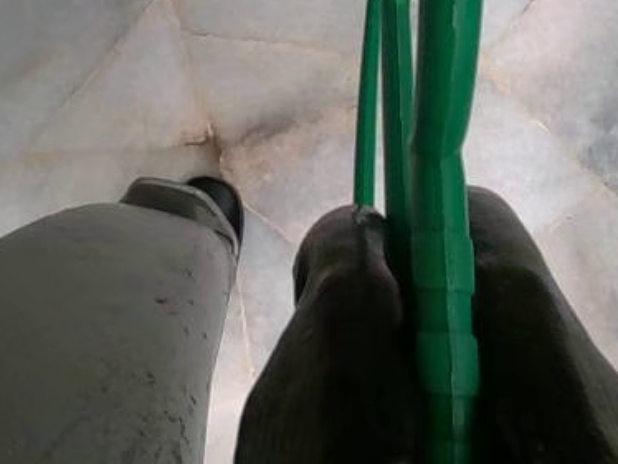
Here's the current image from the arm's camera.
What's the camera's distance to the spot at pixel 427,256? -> around 65 mm
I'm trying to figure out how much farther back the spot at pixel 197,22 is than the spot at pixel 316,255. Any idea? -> around 500 mm
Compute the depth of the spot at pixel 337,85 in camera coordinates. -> around 586 mm
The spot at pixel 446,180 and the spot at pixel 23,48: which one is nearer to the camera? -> the spot at pixel 446,180
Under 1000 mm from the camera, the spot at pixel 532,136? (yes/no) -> yes
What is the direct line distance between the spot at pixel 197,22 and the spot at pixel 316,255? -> around 541 mm
